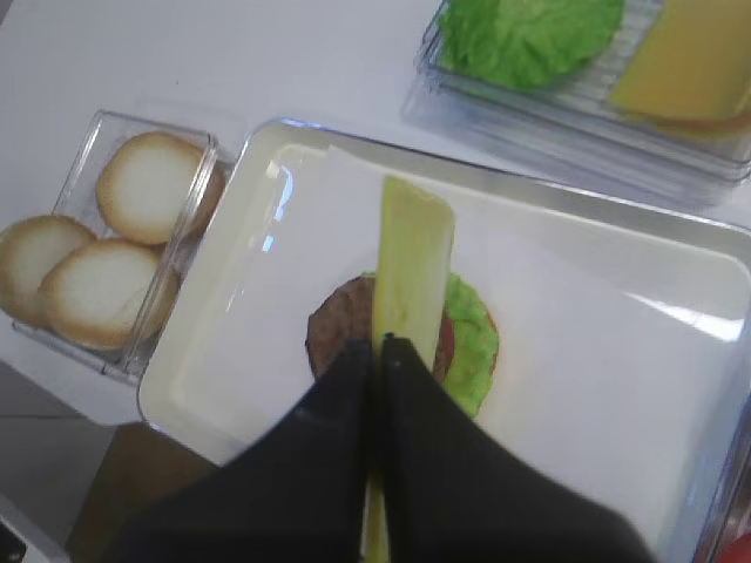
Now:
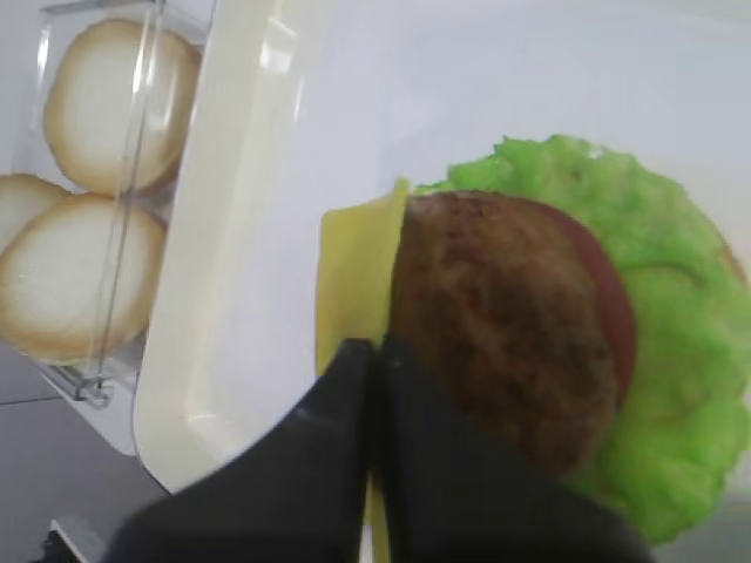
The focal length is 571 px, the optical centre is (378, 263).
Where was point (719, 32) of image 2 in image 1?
[496, 230]
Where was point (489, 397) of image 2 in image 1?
hidden
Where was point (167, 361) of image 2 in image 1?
[166, 357]
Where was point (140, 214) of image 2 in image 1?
[170, 259]
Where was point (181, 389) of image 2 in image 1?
[169, 377]
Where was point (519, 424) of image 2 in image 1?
hidden
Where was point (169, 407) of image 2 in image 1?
[160, 388]
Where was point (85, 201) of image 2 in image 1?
[119, 243]
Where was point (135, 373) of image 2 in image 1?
[146, 361]
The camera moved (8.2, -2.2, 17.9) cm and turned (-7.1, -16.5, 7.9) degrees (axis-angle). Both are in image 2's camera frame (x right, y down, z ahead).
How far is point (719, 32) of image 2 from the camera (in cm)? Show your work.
Same point in image 1: (496, 230)
Lens distortion: small
With the camera's turn undone = (496, 230) rotated by (7.1, 16.5, -7.9) degrees = (676, 120)
Disparity in y = 120 - 32 = 88 px
Pixels from centre = 120 - 263 = -143 px
Depth = (focal length * move down - pixels from centre * move ahead) / disparity = (571 * (-2.2) - (-143) * 17.9) / 88 = (-1256.2 - (-2559.7)) / 88 = 1303.5 / 88 = 14.8 cm
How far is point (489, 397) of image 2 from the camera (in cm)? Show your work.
Same point in image 1: hidden, so can't triangulate
Depth by eye ~ 14.4 cm
